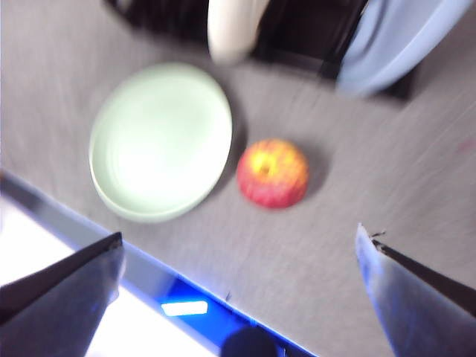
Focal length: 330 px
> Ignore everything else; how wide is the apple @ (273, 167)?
I'd say 0.072 meters.
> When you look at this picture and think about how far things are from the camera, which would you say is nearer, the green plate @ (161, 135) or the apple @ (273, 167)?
The apple sits closer.
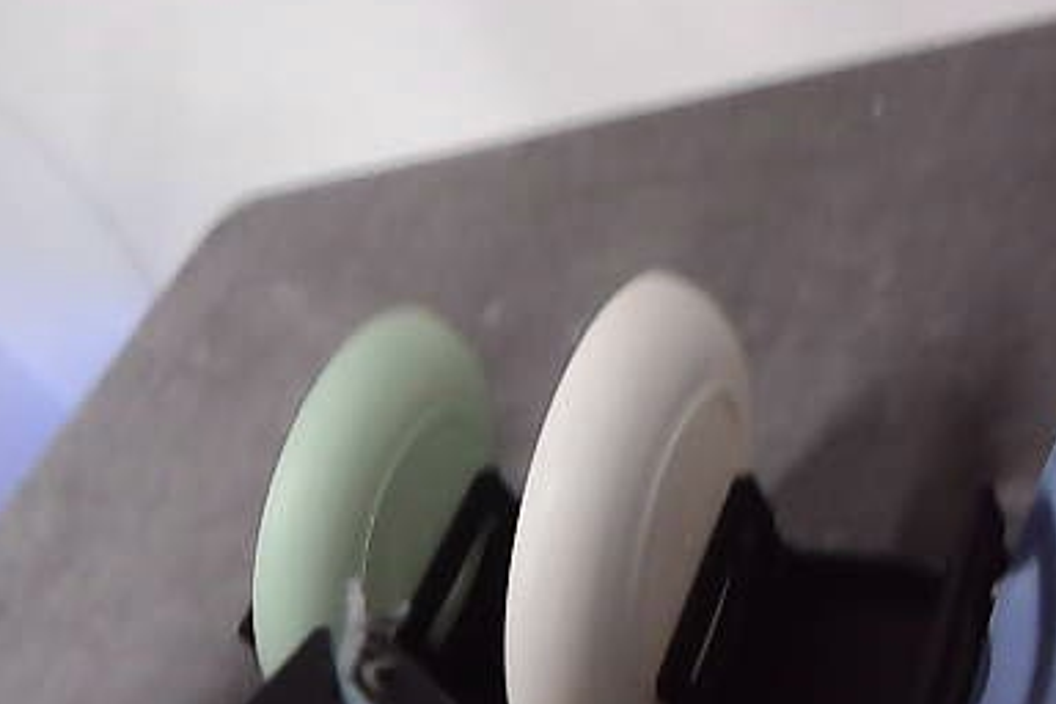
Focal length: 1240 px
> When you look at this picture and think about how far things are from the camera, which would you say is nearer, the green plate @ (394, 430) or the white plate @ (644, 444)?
The white plate sits closer.
